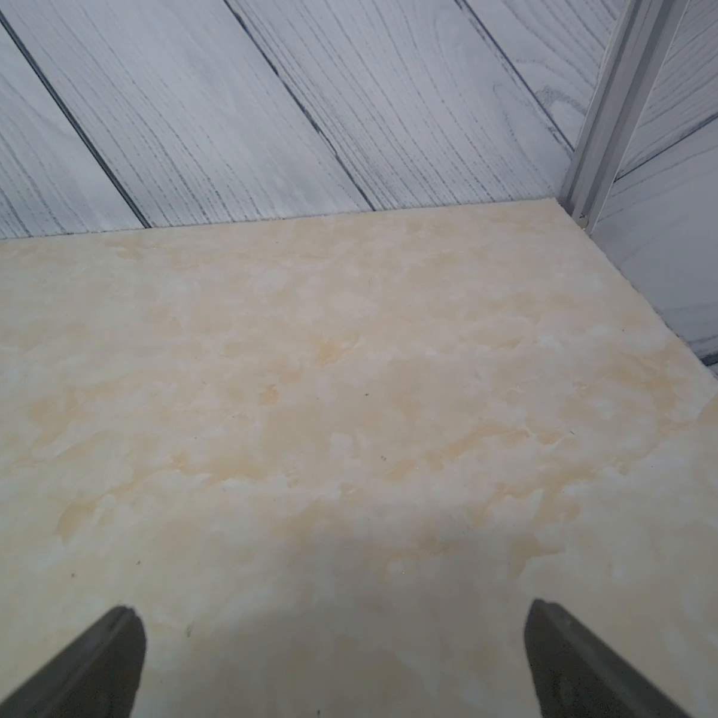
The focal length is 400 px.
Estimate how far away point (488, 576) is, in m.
0.169
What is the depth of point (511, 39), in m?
0.320
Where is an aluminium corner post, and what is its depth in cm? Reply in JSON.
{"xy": [610, 105], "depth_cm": 33.9}
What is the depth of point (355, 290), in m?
0.299
